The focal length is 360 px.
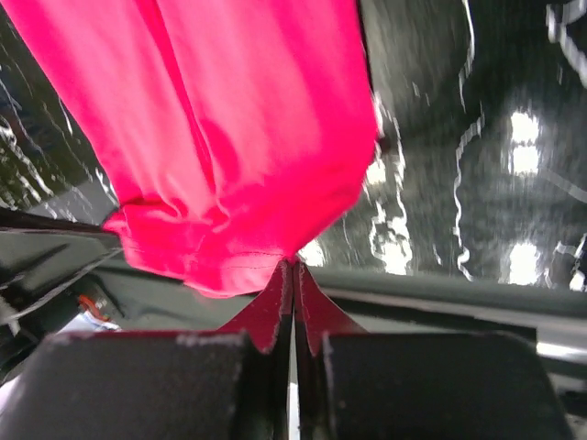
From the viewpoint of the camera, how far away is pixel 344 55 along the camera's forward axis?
15.1 centimetres

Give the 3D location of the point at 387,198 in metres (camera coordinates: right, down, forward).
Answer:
(0.047, -0.013, 0.186)

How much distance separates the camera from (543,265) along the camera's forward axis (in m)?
0.17

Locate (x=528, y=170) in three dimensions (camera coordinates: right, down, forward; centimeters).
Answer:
(9.6, -2.2, 14.7)

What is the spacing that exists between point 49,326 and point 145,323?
12.5 centimetres

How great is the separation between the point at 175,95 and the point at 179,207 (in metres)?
0.08

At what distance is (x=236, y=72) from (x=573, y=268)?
18.2 centimetres

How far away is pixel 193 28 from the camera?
0.17 metres

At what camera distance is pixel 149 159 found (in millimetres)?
237

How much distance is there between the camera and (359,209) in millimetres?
198

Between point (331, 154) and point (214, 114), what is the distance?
0.224ft

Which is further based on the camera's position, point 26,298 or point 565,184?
point 26,298

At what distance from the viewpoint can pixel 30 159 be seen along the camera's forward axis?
33.8cm

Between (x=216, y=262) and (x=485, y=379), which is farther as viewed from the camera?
(x=216, y=262)

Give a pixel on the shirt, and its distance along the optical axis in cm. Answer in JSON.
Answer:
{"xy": [220, 137], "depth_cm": 19.9}

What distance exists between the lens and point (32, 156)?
0.33 metres

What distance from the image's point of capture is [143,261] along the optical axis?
26.4 centimetres

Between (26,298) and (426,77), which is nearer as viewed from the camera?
(426,77)
